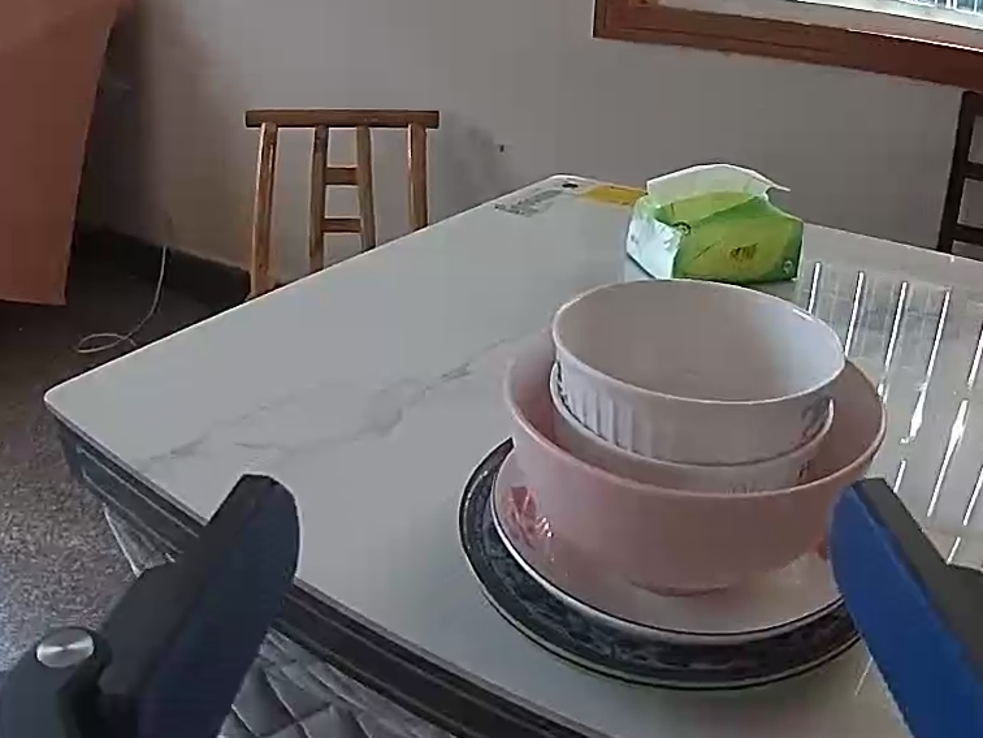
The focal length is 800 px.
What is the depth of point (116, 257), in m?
2.335
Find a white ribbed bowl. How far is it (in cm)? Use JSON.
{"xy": [672, 369], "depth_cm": 33.9}
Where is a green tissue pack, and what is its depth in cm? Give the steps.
Location: (701, 221)
Edge pixels: (631, 216), (802, 228)
Apparent size = √((802 − 631)² + (228 − 216)²) = 171 px
True size ≈ 15.4 cm
Depth = focal length × true size ÷ apparent size = 800 × 15.4 ÷ 171 = 72.0 cm
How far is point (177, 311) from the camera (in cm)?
211.4
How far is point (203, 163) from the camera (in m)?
2.063
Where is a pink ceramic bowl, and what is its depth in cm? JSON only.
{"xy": [665, 539], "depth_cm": 25.0}
